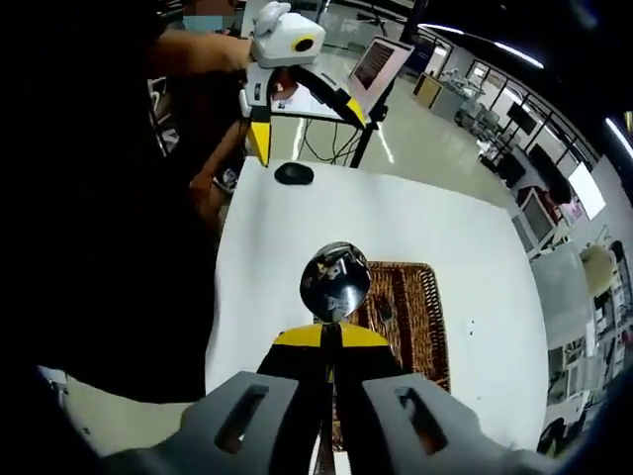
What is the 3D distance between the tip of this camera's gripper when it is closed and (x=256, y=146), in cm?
18.1

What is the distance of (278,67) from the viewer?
0.198 m

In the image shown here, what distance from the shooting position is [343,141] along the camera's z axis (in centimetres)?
228.2

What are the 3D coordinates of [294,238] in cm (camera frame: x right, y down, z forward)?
(-7.2, 1.7, 43.6)

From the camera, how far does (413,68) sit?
15.689ft

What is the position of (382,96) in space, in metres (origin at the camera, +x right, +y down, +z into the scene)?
(0.180, -0.450, 0.576)

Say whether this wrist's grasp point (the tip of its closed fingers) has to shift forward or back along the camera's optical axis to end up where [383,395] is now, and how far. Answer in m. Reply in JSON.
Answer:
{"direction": "back", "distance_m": 0.080}

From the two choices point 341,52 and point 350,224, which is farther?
point 341,52

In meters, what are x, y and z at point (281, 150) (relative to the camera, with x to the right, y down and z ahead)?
(-0.464, -0.790, 1.918)

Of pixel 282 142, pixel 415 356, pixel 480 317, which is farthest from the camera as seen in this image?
pixel 282 142

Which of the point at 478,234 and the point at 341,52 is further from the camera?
the point at 341,52

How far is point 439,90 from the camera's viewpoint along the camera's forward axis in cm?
340.1

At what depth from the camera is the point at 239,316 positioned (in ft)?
1.068

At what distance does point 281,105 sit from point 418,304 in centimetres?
58.7

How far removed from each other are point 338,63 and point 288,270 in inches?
233.37

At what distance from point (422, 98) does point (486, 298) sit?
5.336 metres

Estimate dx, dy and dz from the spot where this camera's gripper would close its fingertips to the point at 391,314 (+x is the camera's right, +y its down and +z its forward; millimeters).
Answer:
(113, 110, 251)

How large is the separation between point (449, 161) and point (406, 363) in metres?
3.210

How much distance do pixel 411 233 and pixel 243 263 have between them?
1.365 ft

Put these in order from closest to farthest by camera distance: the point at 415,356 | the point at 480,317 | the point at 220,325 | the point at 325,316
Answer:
the point at 325,316
the point at 220,325
the point at 415,356
the point at 480,317

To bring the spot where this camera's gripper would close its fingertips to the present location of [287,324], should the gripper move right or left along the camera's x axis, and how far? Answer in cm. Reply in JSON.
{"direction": "left", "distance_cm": 8.4}

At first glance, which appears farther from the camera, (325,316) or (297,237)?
(297,237)

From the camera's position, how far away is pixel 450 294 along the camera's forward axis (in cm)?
44.6

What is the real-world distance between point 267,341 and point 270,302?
0.074 metres

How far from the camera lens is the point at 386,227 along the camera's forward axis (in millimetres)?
512

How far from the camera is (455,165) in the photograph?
8.810ft

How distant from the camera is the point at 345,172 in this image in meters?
0.592
